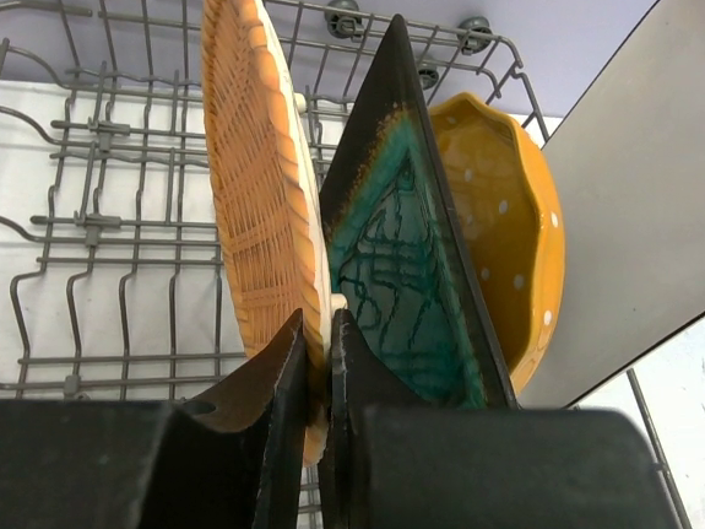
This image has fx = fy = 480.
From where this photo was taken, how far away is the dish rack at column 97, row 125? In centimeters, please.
36.3 cm
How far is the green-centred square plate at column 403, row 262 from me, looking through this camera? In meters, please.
0.222 m
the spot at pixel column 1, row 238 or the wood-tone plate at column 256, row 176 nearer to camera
The wood-tone plate at column 256, row 176
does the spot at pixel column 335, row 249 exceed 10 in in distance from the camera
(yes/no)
Yes
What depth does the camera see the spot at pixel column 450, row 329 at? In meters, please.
0.173 m
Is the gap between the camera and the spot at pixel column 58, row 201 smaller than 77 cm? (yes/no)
Yes
